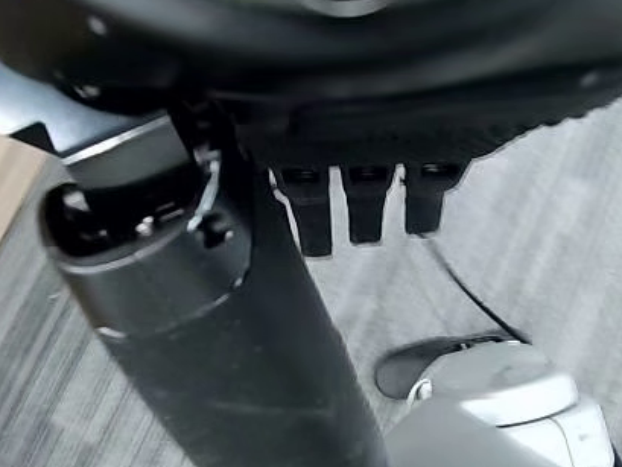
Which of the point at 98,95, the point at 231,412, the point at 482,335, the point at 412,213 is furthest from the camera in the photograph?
the point at 482,335

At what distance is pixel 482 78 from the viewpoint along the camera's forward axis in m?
0.053

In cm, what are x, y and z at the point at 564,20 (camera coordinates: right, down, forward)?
(2.6, -2.2, 5.0)

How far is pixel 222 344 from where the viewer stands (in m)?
0.075

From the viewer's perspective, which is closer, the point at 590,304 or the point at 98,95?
the point at 98,95

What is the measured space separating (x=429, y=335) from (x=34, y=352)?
19.94 inches

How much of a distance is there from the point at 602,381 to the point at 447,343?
183 mm

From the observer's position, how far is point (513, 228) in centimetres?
57.8

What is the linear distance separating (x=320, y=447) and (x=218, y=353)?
35 mm

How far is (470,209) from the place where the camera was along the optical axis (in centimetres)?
58.8

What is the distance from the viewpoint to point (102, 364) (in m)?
0.574

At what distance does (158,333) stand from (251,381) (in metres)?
0.019

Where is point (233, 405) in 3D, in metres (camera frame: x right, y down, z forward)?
(-0.014, 0.031, 0.081)

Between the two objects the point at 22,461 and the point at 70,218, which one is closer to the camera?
the point at 70,218

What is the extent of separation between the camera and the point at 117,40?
51 millimetres

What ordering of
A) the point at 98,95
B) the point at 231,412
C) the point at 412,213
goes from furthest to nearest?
1. the point at 412,213
2. the point at 231,412
3. the point at 98,95

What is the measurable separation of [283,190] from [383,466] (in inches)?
3.03

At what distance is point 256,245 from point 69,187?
30 millimetres

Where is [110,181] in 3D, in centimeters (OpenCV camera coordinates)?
(-2.7, -0.7, 6.4)

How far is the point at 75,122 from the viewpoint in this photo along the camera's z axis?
2.39 inches

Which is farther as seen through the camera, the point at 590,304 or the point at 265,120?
the point at 590,304

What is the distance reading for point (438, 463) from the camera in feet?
0.579

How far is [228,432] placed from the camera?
8.4cm
